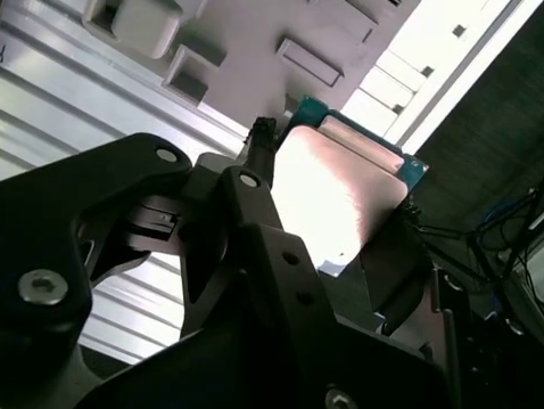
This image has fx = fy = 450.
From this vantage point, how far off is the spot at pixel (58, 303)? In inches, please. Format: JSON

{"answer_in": 2.5}

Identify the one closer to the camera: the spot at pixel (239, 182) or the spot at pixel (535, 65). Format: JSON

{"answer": "spot at pixel (239, 182)"}

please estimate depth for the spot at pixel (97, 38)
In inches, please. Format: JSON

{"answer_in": 15.2}

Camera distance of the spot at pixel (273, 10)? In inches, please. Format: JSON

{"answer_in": 14.2}

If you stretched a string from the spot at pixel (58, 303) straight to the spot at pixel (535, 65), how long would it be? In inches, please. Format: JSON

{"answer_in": 54.2}

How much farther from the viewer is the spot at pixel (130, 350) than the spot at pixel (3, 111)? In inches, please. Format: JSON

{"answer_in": 6.2}

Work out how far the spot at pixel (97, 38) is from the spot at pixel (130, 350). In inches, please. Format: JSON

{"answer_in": 15.1}

